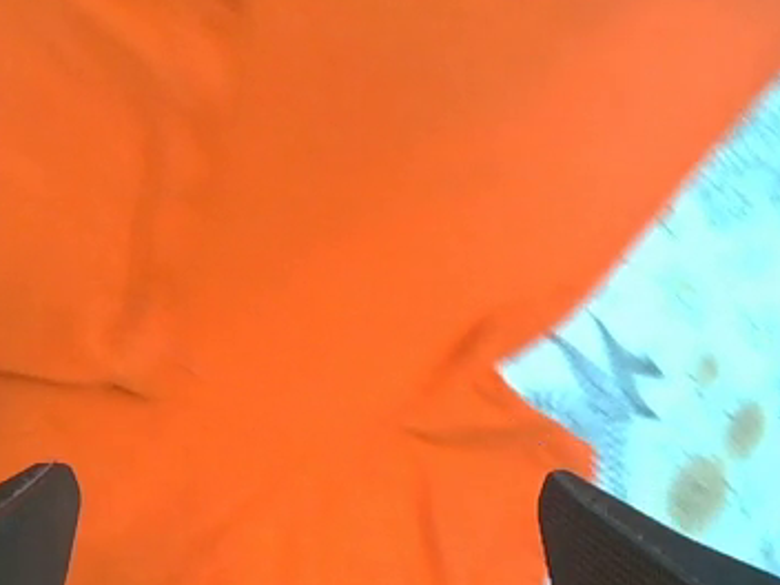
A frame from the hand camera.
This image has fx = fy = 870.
the cloth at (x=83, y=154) L/R of the gripper: left
forward fingertip travel left to the cloth: 14.7 centimeters
